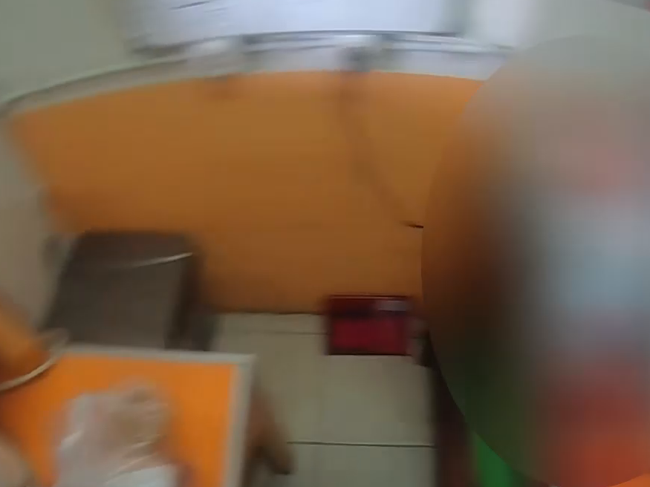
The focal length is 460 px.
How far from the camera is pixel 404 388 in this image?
1.409 meters

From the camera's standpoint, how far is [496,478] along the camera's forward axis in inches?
41.67

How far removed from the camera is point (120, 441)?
45.9 cm

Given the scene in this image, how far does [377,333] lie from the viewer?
1.597 meters

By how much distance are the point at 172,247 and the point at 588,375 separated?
3.448 ft

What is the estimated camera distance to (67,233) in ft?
3.705

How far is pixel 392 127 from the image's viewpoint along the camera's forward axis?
909 mm

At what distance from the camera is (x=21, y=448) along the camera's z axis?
461 mm

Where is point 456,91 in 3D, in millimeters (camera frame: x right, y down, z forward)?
(245, -295, 806)

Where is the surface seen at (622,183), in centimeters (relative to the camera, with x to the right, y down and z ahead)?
(43.6, -10.9, 56.8)

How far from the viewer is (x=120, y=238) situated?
46.00 inches

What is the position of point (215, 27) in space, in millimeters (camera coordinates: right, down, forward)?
(-198, -416, 778)

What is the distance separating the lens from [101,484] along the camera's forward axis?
42.6 cm
